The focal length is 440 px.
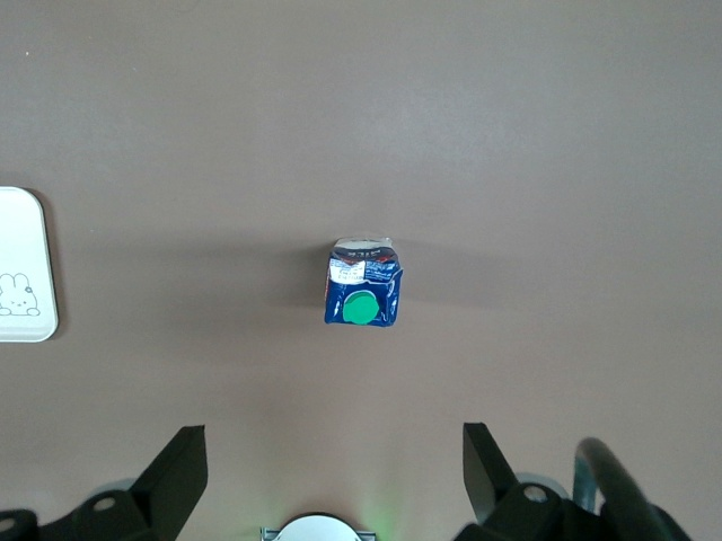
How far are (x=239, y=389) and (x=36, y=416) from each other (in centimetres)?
32.0

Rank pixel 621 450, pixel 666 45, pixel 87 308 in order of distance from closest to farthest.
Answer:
pixel 666 45
pixel 87 308
pixel 621 450

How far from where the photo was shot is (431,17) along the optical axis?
0.543 meters

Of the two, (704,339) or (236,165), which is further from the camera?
(704,339)

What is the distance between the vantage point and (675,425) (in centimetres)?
66.8

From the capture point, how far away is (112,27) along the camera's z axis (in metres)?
0.546

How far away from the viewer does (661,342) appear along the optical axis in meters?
0.638

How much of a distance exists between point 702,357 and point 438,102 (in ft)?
1.778

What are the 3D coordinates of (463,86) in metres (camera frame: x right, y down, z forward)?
(0.128, -0.241, 0.561)

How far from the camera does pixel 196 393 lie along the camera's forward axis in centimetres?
65.6

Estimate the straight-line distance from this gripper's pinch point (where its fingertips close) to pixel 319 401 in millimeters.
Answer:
517

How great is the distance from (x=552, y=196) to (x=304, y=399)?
1.509 feet

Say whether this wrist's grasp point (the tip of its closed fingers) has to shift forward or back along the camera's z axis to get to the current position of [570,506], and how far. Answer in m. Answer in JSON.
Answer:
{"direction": "back", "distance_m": 0.061}

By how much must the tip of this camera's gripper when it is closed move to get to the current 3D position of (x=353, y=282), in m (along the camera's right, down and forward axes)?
(0.002, -0.050, 0.245)

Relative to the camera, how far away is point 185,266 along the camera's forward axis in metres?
0.613

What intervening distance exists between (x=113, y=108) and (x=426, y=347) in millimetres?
536

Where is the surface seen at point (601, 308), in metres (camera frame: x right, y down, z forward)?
(0.344, 0.052, 0.626)

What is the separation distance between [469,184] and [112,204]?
488 mm

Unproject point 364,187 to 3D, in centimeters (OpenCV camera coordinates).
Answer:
(0.2, -11.4, 59.0)

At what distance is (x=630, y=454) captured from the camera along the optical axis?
0.679 meters

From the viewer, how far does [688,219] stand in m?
0.598

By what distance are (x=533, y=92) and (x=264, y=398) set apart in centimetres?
57.0

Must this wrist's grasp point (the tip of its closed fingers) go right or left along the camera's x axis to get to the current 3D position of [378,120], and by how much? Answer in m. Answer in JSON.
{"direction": "right", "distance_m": 0.030}

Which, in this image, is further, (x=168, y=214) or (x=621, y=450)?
(x=621, y=450)

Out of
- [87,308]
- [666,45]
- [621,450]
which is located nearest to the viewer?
[666,45]

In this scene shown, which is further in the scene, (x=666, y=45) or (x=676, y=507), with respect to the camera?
(x=676, y=507)

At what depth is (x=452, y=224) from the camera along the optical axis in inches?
23.64
